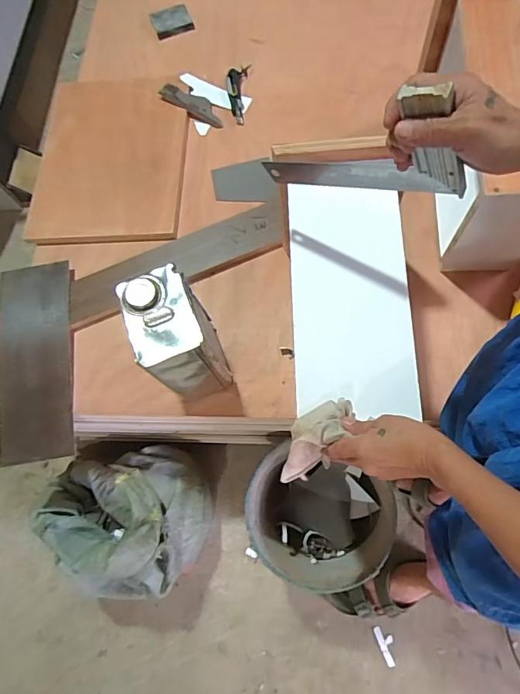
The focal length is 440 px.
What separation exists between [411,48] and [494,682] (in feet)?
5.104

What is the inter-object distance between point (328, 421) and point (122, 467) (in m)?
0.656

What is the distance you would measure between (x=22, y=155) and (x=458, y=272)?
1.509m

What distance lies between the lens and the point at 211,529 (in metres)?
1.118

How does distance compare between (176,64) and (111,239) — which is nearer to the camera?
(111,239)

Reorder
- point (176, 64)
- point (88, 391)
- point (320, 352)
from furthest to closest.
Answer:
point (176, 64), point (88, 391), point (320, 352)

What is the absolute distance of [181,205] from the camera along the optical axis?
1023 mm

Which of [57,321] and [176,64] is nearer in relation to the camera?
[57,321]

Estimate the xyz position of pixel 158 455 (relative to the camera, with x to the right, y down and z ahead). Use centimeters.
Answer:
(-24.3, 26.2, 107.2)

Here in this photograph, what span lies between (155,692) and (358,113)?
1.473 meters

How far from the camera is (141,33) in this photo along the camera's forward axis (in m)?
1.345

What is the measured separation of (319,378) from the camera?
0.586 metres

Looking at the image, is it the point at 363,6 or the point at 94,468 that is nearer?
the point at 94,468

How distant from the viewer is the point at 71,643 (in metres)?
1.095

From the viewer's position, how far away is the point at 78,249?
3.295 feet

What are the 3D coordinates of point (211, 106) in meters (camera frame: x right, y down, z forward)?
(-0.123, -0.611, 1.121)

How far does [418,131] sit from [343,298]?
0.859 feet

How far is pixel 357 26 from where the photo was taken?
1178 mm

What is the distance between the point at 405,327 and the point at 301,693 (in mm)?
953

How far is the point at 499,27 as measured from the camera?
73.7 centimetres

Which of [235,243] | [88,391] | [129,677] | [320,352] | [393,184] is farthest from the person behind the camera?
[129,677]

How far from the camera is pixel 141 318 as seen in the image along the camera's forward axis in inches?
26.87

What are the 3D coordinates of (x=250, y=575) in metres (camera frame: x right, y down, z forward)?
(-0.023, 0.586, 1.135)
